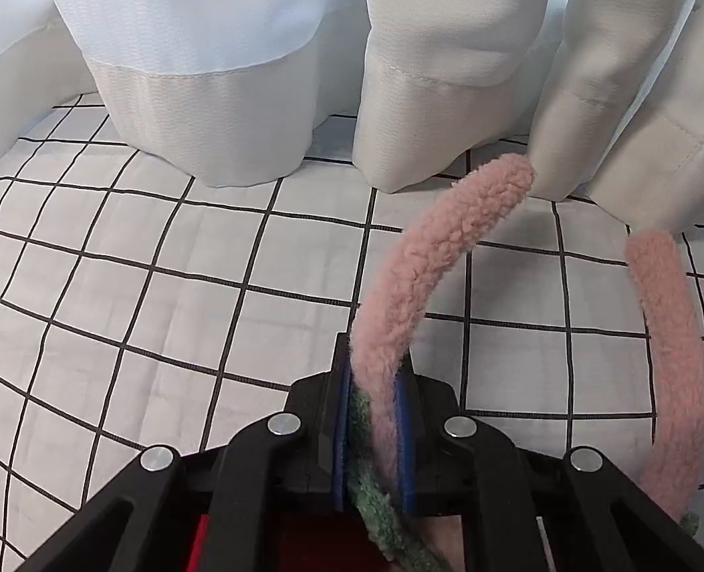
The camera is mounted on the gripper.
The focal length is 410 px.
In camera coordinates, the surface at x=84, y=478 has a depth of 117mm.
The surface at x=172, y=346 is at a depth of 143mm.
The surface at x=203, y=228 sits 166mm from the camera.
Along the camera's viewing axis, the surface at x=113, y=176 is 180mm out.
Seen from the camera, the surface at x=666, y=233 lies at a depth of 152mm.
